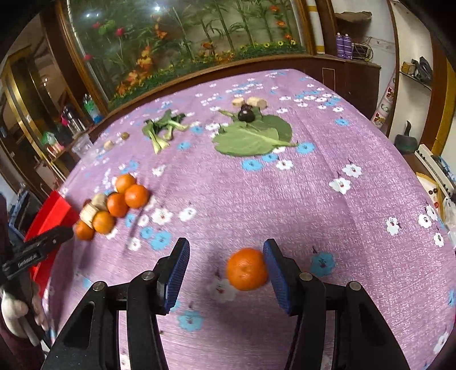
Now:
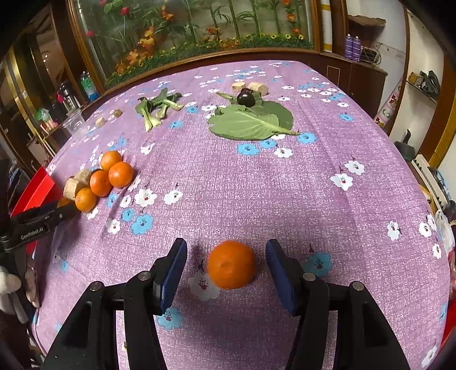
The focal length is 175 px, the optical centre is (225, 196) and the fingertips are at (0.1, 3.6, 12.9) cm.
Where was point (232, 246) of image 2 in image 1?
[243, 254]
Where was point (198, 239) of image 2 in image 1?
[213, 250]
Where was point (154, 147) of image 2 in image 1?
[165, 168]
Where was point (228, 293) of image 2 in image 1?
[243, 295]
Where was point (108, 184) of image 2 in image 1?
[125, 205]
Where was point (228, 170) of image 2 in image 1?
[235, 186]
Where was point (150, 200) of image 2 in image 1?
[167, 218]
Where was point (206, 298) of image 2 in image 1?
[223, 301]
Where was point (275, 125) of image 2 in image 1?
[275, 139]
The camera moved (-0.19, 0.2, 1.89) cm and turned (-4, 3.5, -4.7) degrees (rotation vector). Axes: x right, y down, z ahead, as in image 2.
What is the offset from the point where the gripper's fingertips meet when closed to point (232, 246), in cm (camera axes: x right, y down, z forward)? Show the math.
In image 1: (243, 254)
Lens distortion: small
Without the rotation = (243, 254) rotated by (4, -3.5, 4.7) degrees = (228, 241)
Parallax in y = 241 - 246 = -5 px, too small to triangulate
Depth by eye ≈ 10.7 cm
Right of the camera = (x - centre x) · depth / focal length = (232 - 225) · 10.7 / 175 = 0.4 cm
Down from the camera = (y - centre y) · depth / focal length = (246 - 196) · 10.7 / 175 = 3.1 cm
From the fingertips = (right, down, depth) - fingertips = (0.4, 3.1, 10.7) - (0.1, 3.6, 12.9) = (0.3, -0.5, -2.2) cm
Between the fingers? maybe
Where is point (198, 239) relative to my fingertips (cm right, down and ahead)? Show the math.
In image 1: (213, 250)
Lens distortion: small
Without the rotation = (213, 250) rotated by (4, -3.5, 4.7) degrees = (199, 236)
Parallax in y = 236 - 239 = -3 px, too small to triangulate
Depth by eye ≈ 14.2 cm
Right of the camera ≈ -2.3 cm
Down from the camera ≈ 3.6 cm
From the fingertips = (right, down, depth) - fingertips = (-2.3, 3.6, 14.2) - (0.1, 3.6, 12.9) = (-2.4, 0.0, 1.3) cm
Between the fingers? maybe
